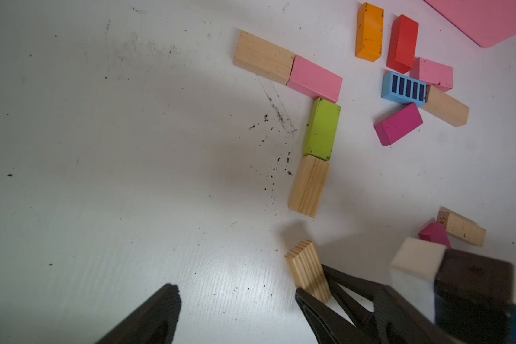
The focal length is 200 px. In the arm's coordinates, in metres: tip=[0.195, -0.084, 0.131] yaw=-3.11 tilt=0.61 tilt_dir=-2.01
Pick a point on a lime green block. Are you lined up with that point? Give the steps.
Lime green block: pixel (322, 128)
Where the gripper would land if lowered vertically: (243, 240)
Error right in the picture ≈ 0.082 m
Error up in the picture ≈ 0.111 m
Picture right, in the arm's axes = (cos(yaw), sin(yaw)) = (cos(-3.11), sin(-3.11)) = (-1.000, -0.032)
Picture up, in the arm's axes = (-sin(yaw), cos(yaw)) = (0.032, -1.000)
Move = error right × picture right + error up × picture up = 0.082 × (-1.000, -0.032) + 0.111 × (0.032, -1.000) = (-0.078, -0.114) m
New position = tip + move = (0.195, -0.084) + (-0.078, -0.114) = (0.117, -0.198) m
Length of the move = √((-0.078)² + (-0.114)²) = 0.138 m
Lined up (within 0.02 m)? 0.138 ≥ 0.02, so no
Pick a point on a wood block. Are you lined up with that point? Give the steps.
Wood block: pixel (309, 186)
Where the gripper would land if lowered vertically: (243, 240)
Error right in the picture ≈ 0.068 m
Error up in the picture ≈ 0.052 m
Picture right, in the arm's axes = (cos(yaw), sin(yaw)) = (cos(-3.11), sin(-3.11)) = (-1.000, -0.032)
Picture up, in the arm's axes = (-sin(yaw), cos(yaw)) = (0.032, -1.000)
Move = error right × picture right + error up × picture up = 0.068 × (-1.000, -0.032) + 0.052 × (0.032, -1.000) = (-0.066, -0.054) m
New position = tip + move = (0.195, -0.084) + (-0.066, -0.054) = (0.129, -0.138) m
Length of the move = √((-0.066)² + (-0.054)²) = 0.085 m
Lined up (within 0.02 m)? 0.085 ≥ 0.02, so no
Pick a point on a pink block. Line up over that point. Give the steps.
Pink block: pixel (314, 78)
Where the gripper would land if lowered vertically: (243, 240)
Error right in the picture ≈ 0.073 m
Error up in the picture ≈ 0.163 m
Picture right, in the arm's axes = (cos(yaw), sin(yaw)) = (cos(-3.11), sin(-3.11)) = (-1.000, -0.032)
Picture up, in the arm's axes = (-sin(yaw), cos(yaw)) = (0.032, -1.000)
Move = error right × picture right + error up × picture up = 0.073 × (-1.000, -0.032) + 0.163 × (0.032, -1.000) = (-0.068, -0.165) m
New position = tip + move = (0.195, -0.084) + (-0.068, -0.165) = (0.127, -0.249) m
Length of the move = √((-0.068)² + (-0.165)²) = 0.178 m
Lined up already (within 0.02 m)? 0.178 ≥ 0.02, so no
